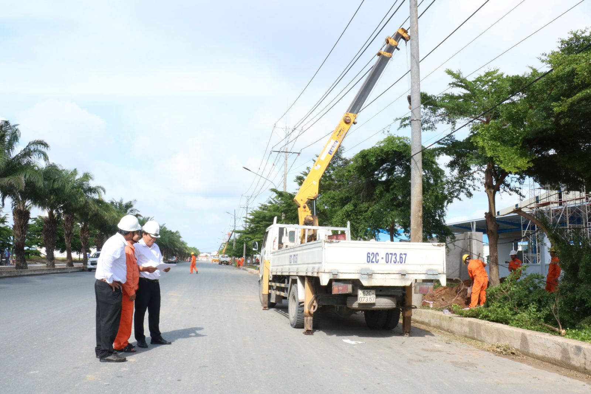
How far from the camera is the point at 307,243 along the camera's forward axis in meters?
9.31

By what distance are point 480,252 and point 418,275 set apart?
490 inches

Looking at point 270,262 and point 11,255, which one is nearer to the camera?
point 270,262

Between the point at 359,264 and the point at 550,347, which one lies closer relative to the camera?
the point at 550,347

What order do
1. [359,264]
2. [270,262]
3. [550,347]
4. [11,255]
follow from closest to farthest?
1. [550,347]
2. [359,264]
3. [270,262]
4. [11,255]

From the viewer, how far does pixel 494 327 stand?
827 centimetres

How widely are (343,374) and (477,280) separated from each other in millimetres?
5567

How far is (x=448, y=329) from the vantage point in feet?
32.3

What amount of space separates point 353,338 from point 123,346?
4.13 metres

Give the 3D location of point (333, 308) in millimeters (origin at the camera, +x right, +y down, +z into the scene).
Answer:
(790, 2335, 10055)

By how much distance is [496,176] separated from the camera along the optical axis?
13.3m

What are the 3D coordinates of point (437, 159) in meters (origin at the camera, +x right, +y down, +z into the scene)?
(4.58, -1.22, 15.59)

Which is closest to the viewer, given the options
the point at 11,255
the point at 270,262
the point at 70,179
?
the point at 270,262

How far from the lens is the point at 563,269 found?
899 centimetres

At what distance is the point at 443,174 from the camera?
1605 cm

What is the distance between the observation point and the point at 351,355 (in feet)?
23.5

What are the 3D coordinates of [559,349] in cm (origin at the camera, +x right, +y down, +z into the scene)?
(370, 215, 677)

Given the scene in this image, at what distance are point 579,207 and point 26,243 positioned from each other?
58.7 m

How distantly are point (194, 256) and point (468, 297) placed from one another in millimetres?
25561

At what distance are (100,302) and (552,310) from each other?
24.5 feet

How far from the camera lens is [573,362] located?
21.3 feet

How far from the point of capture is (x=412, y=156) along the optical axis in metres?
12.3

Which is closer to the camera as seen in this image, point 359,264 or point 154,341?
point 154,341
